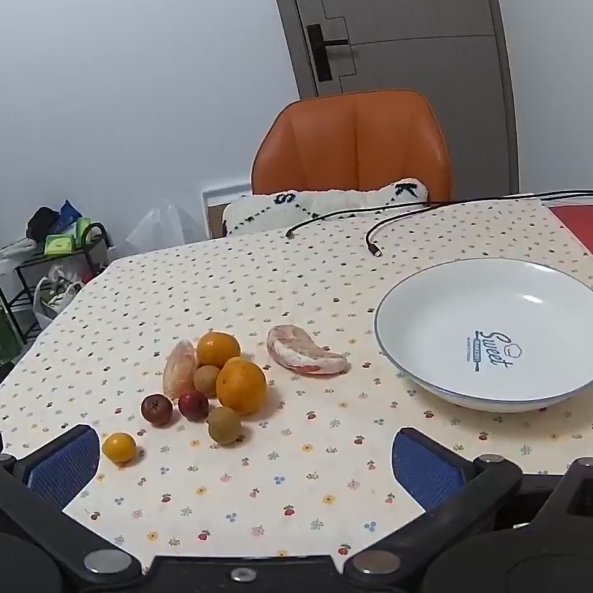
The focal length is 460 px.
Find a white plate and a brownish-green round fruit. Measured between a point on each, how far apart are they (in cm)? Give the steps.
White plate: pixel (491, 334), depth ≈ 35.6 cm
Brownish-green round fruit: pixel (221, 423), depth ≈ 32.7 cm
Gap in the image plane ≈ 23.7 cm
Depth gap = 35.6 − 32.7 = 2.9 cm
Distance = √(gap in the image plane² + depth gap²) = √(23.7² + 2.9²) = 23.9 cm
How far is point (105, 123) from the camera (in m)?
1.807
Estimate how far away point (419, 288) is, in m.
0.399
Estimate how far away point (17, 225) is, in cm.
212.6
